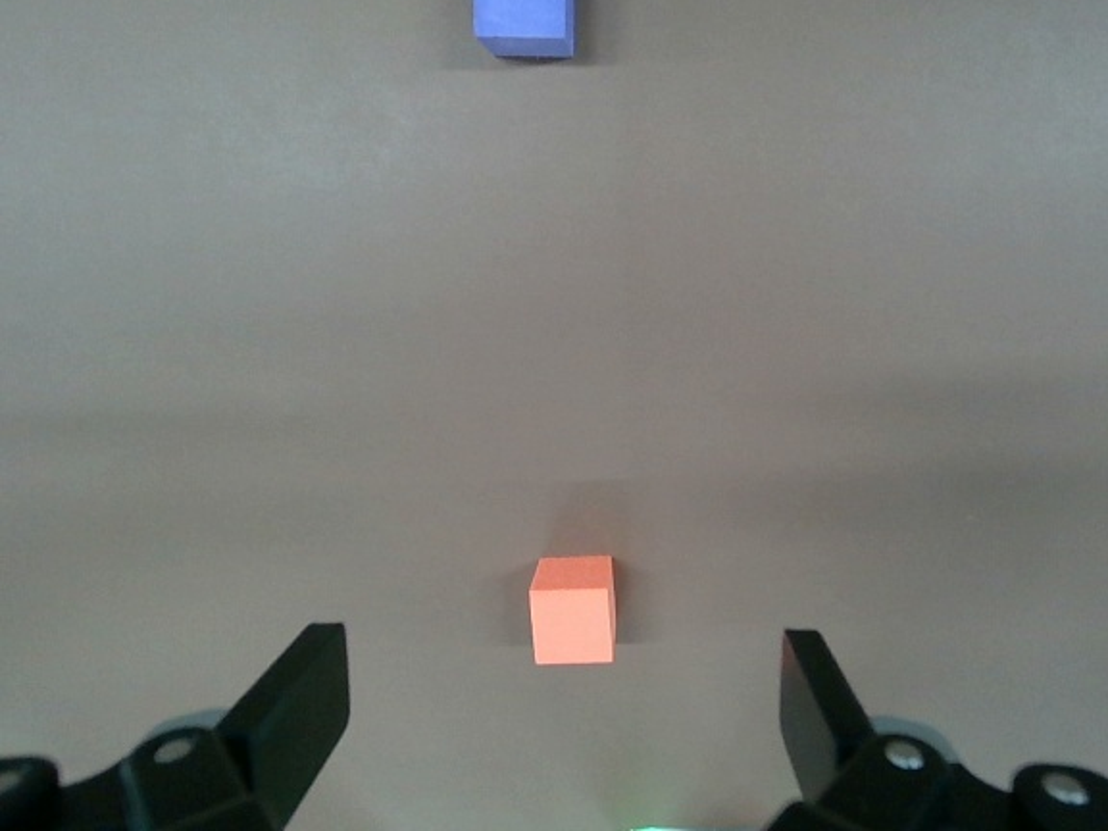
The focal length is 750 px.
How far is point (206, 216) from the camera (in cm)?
57.1
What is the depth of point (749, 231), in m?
0.56
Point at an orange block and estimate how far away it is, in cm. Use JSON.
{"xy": [570, 589], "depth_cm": 56.8}
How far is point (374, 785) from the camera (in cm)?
67.2
